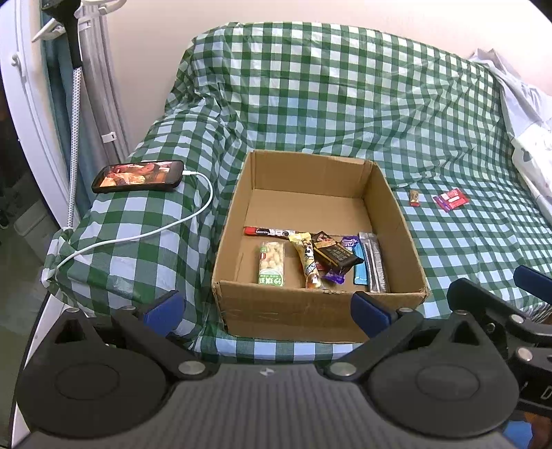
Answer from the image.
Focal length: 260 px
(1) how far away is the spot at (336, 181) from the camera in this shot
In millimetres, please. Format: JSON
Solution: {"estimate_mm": 570}
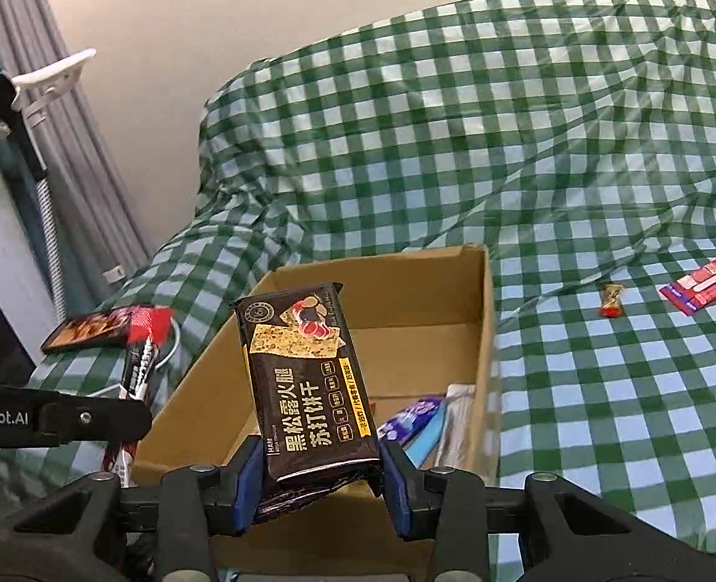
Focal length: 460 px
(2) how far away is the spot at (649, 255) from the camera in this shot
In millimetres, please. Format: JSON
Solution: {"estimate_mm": 619}
